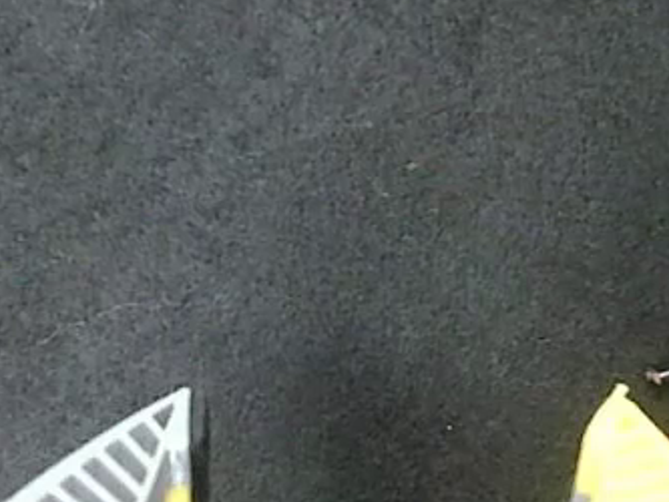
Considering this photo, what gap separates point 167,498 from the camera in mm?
110

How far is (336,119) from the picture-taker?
16.7 centimetres

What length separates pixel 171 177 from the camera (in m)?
0.163

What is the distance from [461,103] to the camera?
0.558 ft

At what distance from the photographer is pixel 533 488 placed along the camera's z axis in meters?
0.168

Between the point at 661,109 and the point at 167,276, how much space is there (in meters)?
0.095

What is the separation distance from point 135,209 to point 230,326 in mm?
27

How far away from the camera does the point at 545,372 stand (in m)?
0.169

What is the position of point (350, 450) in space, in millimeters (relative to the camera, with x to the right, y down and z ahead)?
(3, 36, 164)

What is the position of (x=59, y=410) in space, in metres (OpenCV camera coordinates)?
(-0.049, 0.028, 0.158)

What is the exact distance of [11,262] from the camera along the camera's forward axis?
15.9cm

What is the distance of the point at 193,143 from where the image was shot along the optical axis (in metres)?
0.164

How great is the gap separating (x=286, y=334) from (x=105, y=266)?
0.035 metres

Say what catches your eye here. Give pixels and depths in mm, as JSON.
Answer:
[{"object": "black cloth", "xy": [232, 49], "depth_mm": 165}]

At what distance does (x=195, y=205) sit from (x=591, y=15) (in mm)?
80
